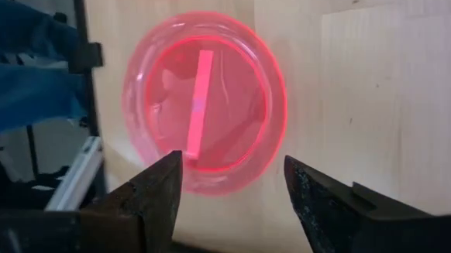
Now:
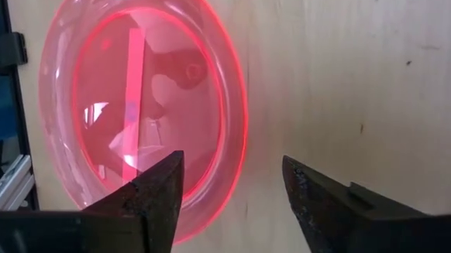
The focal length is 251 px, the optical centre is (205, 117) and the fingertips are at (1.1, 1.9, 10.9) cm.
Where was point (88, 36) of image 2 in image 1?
[164, 51]
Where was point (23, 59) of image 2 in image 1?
[100, 63]
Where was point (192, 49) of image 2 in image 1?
[248, 70]
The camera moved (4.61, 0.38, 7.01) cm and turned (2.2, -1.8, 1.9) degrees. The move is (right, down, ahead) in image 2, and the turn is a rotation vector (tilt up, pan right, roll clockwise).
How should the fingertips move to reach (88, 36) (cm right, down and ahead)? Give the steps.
In image 1: (164, 51)
Lens distortion: small
Corrected for the turn = (164, 51) rotated by (-2.2, 1.8, -1.9) degrees = (170, 63)
Parallax in x = 170 - 88 = 82 px
Pixels from centre = 170 - 205 = -35 px
Depth = (focal length × move right - pixels from centre × move ahead) / parallax = (251 × 4.61 - (-35) × 7.01) / 82 = (1157.11 - (-245.35)) / 82 = 1402.46 / 82 = 17.1 cm
Right of the camera = (x - centre x) × depth / focal length = (88 - 205) × 17.1 / 251 = -8.0 cm
Down from the camera = (y - centre y) × depth / focal length = (36 - 117) × 17.1 / 251 = -5.5 cm
From the fingertips = (right, down, depth) - fingertips = (-8.0, -5.5, 17.1) - (1.1, 1.9, 10.9) = (-9.1, -7.4, 6.2) cm
Between the fingers? no
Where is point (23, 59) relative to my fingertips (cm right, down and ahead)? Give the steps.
In image 1: (100, 63)
Lens distortion: small
Corrected for the turn = (100, 63) rotated by (-2.2, 1.8, -1.9) degrees = (108, 77)
Parallax in x = 108 - 23 = 85 px
Pixels from centre = 108 - 205 = -97 px
Depth = (focal length × move right - pixels from centre × move ahead) / parallax = (251 × 4.61 - (-97) × 7.01) / 85 = (1157.11 - (-679.97)) / 85 = 1837.08 / 85 = 21.6 cm
Right of the camera ≈ -15.9 cm
Down from the camera ≈ -5.0 cm
From the fingertips = (right, down, depth) - fingertips = (-15.9, -5.0, 21.6) - (1.1, 1.9, 10.9) = (-17.0, -6.9, 10.7) cm
Between the fingers? no
